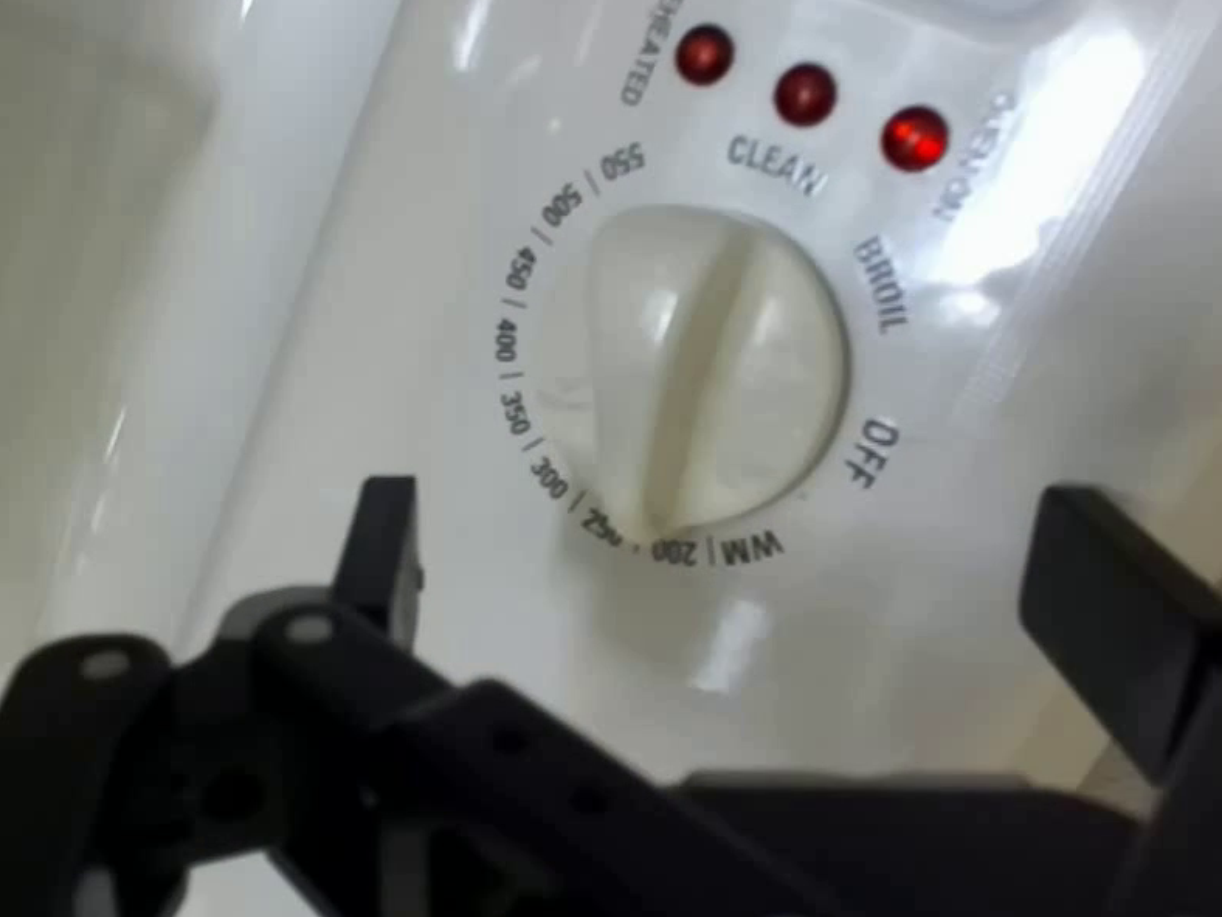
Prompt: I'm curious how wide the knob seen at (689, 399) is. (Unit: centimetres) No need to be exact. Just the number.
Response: 5

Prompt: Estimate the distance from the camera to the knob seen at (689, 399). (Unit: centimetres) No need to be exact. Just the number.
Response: 18

